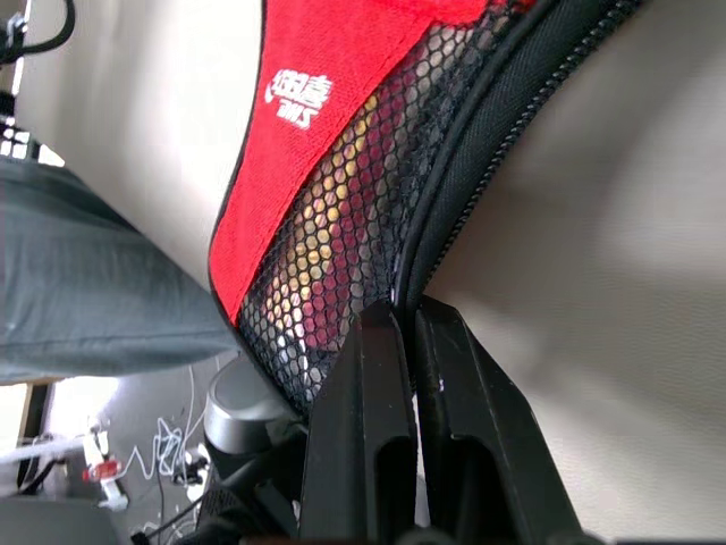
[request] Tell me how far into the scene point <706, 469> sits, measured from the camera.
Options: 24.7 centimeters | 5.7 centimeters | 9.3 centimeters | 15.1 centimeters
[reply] 9.3 centimeters
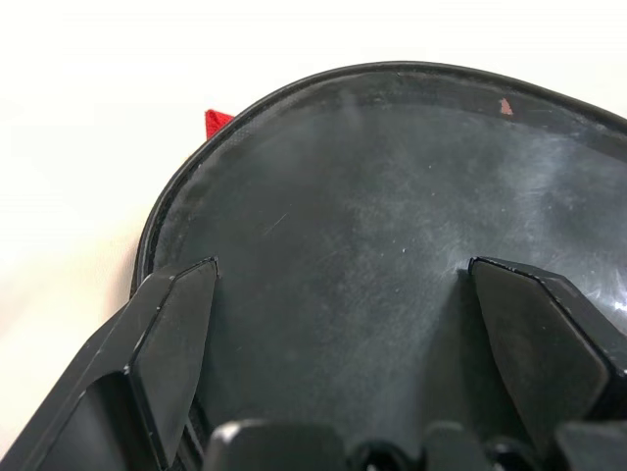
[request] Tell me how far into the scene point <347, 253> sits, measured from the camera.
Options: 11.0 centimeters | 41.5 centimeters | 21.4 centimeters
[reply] 11.0 centimeters
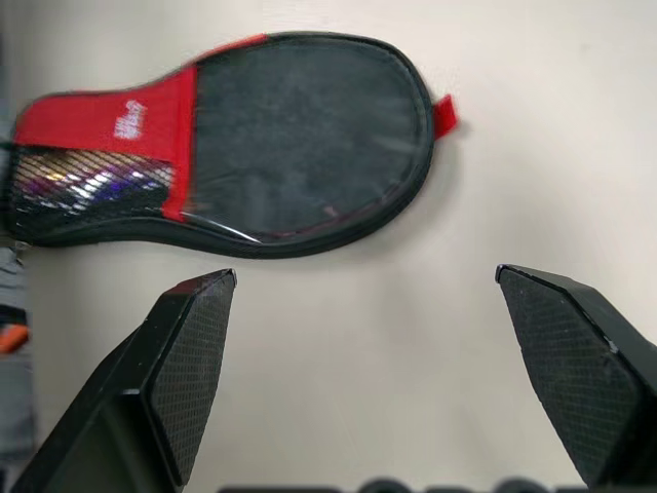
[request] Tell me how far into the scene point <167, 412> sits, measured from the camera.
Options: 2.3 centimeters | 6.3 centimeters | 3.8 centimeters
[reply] 6.3 centimeters
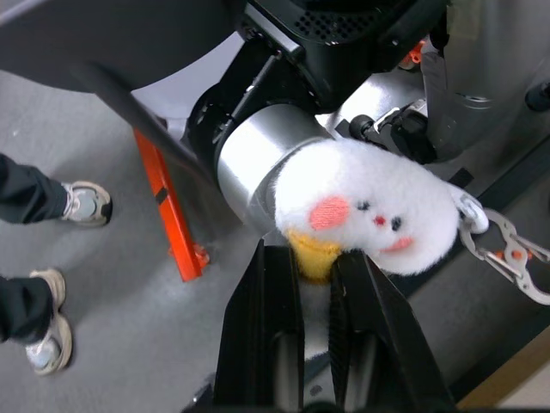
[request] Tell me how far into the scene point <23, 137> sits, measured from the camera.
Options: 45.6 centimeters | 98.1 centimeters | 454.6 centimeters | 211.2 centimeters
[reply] 98.1 centimeters
